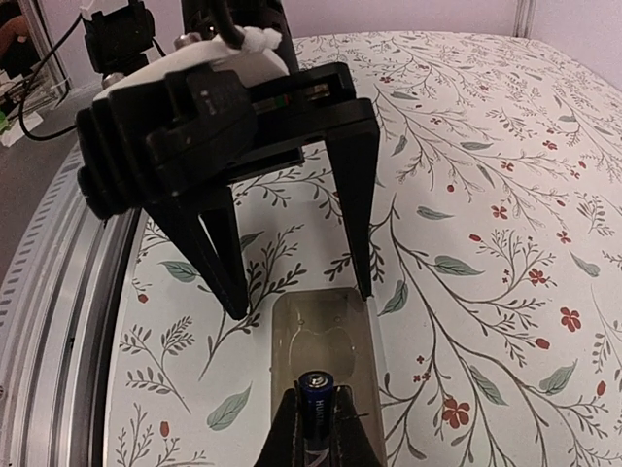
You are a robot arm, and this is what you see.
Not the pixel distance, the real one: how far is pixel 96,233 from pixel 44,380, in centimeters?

~12.9 cm.

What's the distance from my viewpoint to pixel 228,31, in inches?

~2.7 in.

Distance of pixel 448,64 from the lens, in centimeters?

~40.5 cm.

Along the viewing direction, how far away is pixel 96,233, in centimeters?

~24.0 cm.

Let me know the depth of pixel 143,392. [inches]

~6.0 in.

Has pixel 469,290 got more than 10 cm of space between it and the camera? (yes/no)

Yes.

